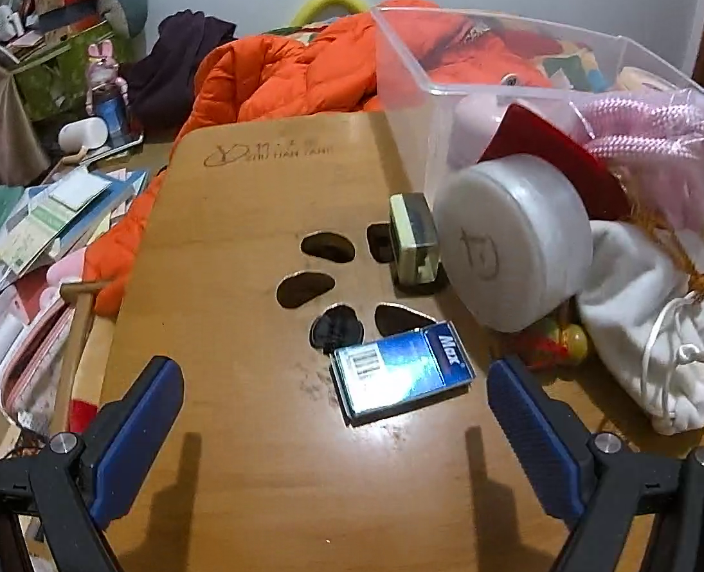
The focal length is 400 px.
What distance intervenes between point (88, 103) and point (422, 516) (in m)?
1.20

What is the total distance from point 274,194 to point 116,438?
172 mm

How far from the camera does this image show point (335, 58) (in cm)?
32.8

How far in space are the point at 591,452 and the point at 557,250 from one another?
0.229 feet

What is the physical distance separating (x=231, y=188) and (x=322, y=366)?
0.420 feet

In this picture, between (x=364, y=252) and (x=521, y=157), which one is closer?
(x=521, y=157)

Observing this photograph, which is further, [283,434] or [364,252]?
[364,252]

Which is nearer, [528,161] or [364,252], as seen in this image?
[528,161]

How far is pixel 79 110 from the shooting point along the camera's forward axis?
3.992 ft

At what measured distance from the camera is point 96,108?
0.80 meters

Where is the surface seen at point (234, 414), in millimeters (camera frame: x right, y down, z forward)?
(-44, 50, 140)

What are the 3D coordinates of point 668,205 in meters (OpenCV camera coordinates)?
(0.119, -0.026, 0.111)

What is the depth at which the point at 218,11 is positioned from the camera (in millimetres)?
1376

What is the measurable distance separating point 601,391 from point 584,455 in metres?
0.09

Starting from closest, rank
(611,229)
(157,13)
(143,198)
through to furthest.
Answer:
(611,229) → (143,198) → (157,13)

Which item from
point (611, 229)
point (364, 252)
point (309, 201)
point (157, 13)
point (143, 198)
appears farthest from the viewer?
point (157, 13)

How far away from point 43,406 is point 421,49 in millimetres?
508

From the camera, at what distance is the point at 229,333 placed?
0.536 ft

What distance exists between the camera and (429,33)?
10.03 inches

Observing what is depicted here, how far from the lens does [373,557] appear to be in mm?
108

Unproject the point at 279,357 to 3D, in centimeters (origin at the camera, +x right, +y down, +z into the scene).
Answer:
(-2.9, 2.9, 15.6)

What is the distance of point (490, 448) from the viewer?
131 mm

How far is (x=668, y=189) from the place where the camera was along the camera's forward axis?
10.7cm
